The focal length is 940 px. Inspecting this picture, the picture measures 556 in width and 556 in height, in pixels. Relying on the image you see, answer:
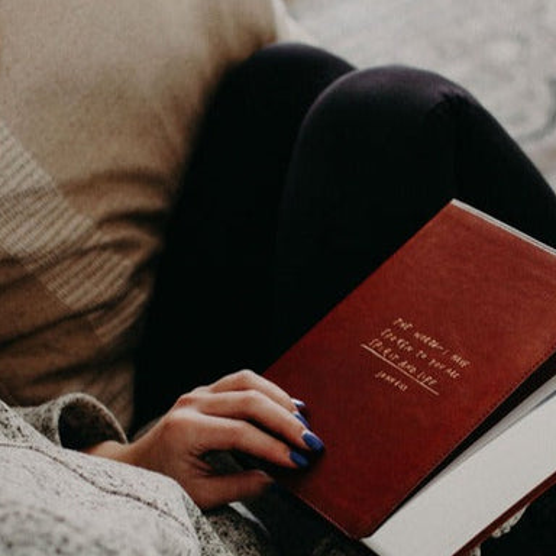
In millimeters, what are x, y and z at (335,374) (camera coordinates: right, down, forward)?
(37, 62, 602)

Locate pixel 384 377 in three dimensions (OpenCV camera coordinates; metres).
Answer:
(0.07, 0.06, 0.58)

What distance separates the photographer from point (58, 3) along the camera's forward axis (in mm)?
728

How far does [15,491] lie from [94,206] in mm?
373

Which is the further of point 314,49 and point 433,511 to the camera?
point 314,49

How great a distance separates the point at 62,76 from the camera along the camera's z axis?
723 millimetres

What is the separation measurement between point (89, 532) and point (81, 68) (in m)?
0.44

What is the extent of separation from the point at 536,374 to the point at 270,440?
166 mm

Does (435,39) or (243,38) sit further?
(435,39)

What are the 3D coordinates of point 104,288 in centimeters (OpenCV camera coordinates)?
(-14, 1, 76)

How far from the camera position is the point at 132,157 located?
2.55 feet

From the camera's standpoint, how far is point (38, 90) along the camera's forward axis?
2.33ft

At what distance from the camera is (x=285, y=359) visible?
638 millimetres

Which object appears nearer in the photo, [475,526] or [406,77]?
[475,526]

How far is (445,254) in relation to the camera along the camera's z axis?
624mm

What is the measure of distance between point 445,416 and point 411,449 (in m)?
0.03

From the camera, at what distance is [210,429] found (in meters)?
0.59

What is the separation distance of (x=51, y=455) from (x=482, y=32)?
4.32 ft

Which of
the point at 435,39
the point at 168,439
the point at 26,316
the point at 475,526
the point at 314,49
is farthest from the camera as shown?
the point at 435,39

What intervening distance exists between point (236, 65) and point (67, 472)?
1.57 ft

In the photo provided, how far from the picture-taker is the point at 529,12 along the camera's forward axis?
1.65m

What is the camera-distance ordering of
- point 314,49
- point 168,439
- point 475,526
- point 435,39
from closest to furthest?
1. point 475,526
2. point 168,439
3. point 314,49
4. point 435,39

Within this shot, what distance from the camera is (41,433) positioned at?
63 cm
